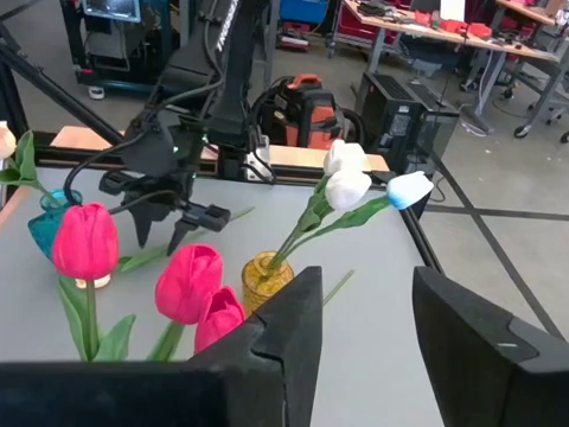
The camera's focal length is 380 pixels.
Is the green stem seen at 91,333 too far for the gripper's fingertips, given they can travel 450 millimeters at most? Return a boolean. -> False
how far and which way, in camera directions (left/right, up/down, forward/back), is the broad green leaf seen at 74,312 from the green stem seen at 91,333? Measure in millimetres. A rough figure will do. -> 9 to the left, 15 up, 4 back
